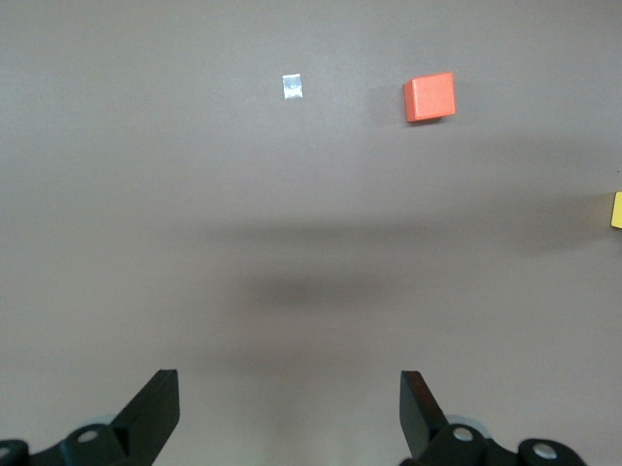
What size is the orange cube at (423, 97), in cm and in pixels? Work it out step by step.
Physical span ≈ 5.9 cm
Opposite edges: (405, 101), (453, 93)
Apparent span = √((453 − 405)² + (101 − 93)²) = 49 px
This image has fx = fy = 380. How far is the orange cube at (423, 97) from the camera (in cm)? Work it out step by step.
Distance = focal length × physical span ÷ apparent span = 380 × 5.9 ÷ 49 = 45.8 cm
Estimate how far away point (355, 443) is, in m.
0.631
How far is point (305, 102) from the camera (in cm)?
50.9
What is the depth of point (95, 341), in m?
0.597
